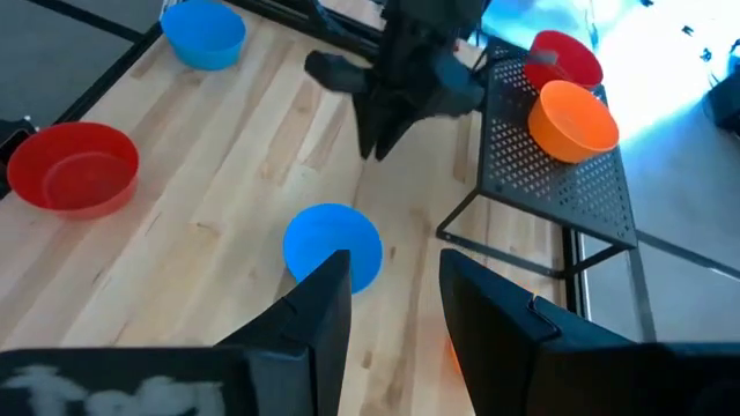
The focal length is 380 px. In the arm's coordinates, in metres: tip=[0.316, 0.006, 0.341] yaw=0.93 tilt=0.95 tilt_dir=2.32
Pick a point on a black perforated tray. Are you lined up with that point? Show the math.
Black perforated tray: at (571, 194)
Where the gripper would land, going straight down: (299, 396)
Error right in the picture ≈ 0.311 m
Error up in the picture ≈ 0.226 m
Picture right, in the arm's axes = (cos(yaw), sin(yaw)) = (cos(0.93), sin(0.93)) = (0.598, 0.802)
Picture up, in the arm's axes = (-sin(yaw), cos(yaw)) = (-0.802, 0.598)
Move = error right · picture right + error up · picture up = 0.311 · (0.598, 0.802) + 0.226 · (-0.802, 0.598) = (0.005, 0.385) m
Goal = tip + move = (0.316, 0.006) + (0.005, 0.385) = (0.321, 0.391) m
Distance to move = √(0.005² + 0.385²) = 0.385 m
Lined up (within 0.02 m)? 0.385 ≥ 0.02, so no
